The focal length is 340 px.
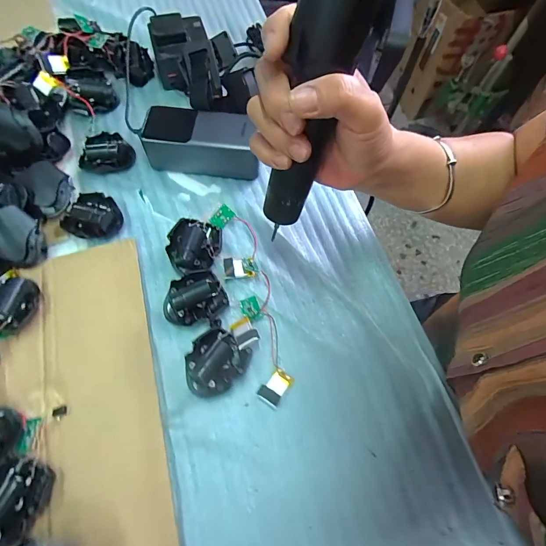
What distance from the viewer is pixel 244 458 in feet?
0.956

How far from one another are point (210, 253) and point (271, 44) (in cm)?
20.1

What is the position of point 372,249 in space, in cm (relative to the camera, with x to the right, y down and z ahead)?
(11.0, -2.5, 38.0)

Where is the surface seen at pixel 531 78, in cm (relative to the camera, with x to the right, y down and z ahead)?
(84.4, -63.6, 112.7)

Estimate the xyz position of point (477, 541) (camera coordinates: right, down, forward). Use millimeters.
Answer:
(161, 212, 272)

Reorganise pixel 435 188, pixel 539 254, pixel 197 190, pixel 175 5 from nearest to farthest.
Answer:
pixel 539 254 < pixel 435 188 < pixel 197 190 < pixel 175 5

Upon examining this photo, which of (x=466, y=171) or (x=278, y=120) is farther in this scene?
(x=466, y=171)

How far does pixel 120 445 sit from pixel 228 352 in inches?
4.61

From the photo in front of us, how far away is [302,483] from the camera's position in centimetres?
28.8

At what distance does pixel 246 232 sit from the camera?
37.6 cm

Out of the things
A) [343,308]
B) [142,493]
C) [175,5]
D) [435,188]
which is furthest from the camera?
[175,5]

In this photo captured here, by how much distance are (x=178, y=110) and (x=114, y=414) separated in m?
0.321

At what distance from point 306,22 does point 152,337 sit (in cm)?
28.3

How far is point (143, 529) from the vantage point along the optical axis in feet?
0.879

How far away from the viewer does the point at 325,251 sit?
374mm

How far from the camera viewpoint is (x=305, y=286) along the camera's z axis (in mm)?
358

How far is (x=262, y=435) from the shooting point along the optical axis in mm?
300

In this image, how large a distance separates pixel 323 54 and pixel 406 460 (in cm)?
31.6

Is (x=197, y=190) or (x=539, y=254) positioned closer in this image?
(x=539, y=254)

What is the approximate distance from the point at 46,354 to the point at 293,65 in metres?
0.318

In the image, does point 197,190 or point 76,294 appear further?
point 197,190

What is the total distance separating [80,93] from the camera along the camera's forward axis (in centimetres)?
42.2

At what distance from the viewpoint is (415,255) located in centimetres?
118.4
